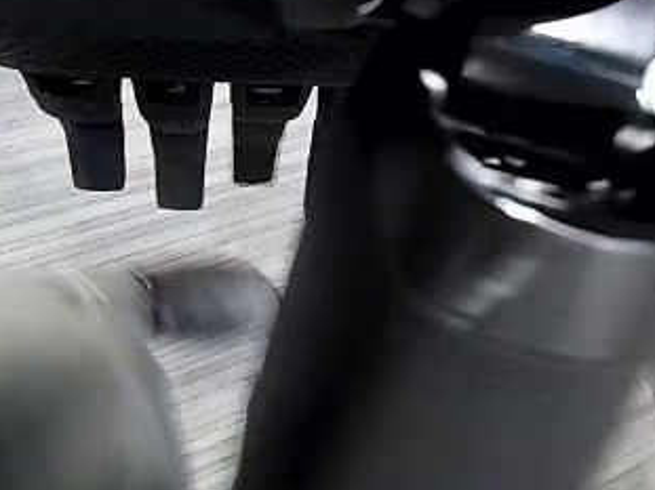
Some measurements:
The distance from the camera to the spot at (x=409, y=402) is 6.9 centimetres.
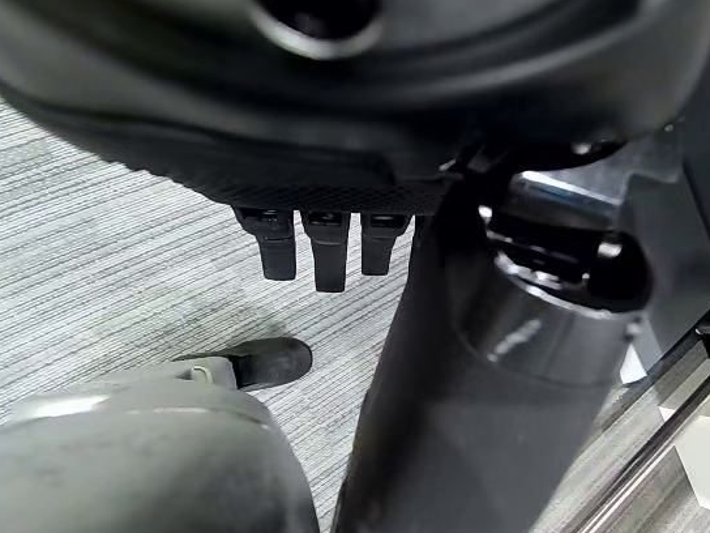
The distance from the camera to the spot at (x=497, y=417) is 6.4 centimetres.
